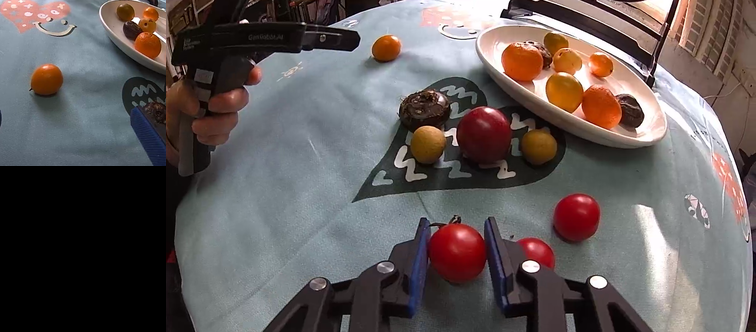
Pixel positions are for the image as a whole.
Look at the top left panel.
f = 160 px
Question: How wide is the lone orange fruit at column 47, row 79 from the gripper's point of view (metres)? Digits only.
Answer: 0.038

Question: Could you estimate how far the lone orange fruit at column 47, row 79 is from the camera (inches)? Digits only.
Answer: 7.0

